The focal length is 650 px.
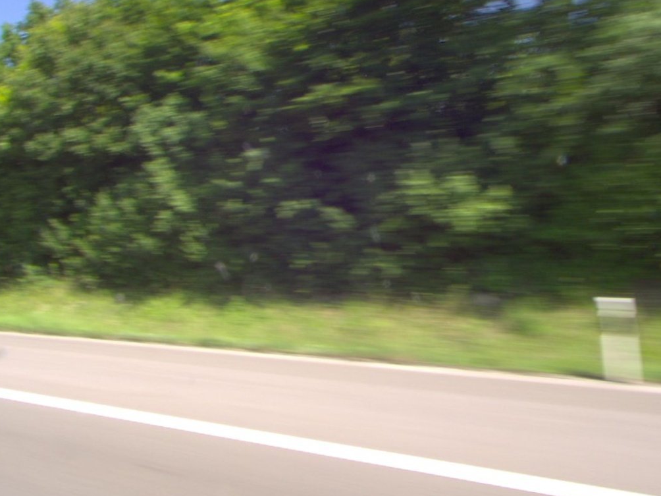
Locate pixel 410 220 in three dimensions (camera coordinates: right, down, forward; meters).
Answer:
(1.70, -0.55, 13.88)

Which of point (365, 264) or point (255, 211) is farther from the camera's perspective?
point (255, 211)

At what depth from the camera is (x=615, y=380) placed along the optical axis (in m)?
8.59

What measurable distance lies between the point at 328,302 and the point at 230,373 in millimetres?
6041

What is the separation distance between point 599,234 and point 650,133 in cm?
233

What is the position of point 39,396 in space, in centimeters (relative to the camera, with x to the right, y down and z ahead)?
(-342, 167, 749)

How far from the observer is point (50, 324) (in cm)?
1475

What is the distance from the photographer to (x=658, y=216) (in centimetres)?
1183

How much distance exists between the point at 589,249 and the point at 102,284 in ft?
45.6

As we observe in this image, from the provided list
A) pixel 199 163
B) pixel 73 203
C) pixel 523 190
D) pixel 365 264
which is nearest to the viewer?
pixel 523 190

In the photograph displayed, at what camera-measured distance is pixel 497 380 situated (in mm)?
8679

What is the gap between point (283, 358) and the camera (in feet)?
35.7

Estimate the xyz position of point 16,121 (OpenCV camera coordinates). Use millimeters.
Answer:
(-9784, -3777, 20041)

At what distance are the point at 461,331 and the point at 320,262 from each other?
3.87 meters

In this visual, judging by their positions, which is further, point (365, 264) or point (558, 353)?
point (365, 264)

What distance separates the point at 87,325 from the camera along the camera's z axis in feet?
49.0

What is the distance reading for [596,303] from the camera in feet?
39.9

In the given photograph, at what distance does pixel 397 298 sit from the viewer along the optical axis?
1431 centimetres

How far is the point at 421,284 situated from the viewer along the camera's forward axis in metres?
14.1

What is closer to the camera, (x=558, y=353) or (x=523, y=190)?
(x=558, y=353)

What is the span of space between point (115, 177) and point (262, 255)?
23.7 ft

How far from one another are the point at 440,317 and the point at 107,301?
32.8 feet

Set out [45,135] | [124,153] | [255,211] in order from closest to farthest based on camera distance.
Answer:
[255,211]
[124,153]
[45,135]
